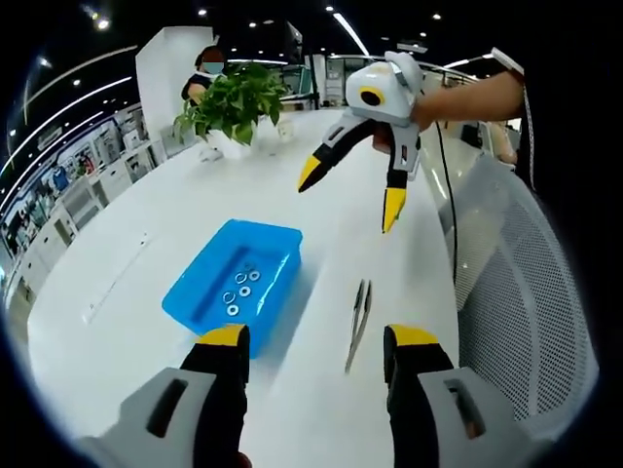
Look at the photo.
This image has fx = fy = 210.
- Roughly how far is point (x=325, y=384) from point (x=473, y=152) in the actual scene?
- ~449.6cm.
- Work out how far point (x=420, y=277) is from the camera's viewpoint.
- ~25.5cm.
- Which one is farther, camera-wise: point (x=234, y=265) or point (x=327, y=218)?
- Point (x=327, y=218).
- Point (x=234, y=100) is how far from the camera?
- ~45.3cm.
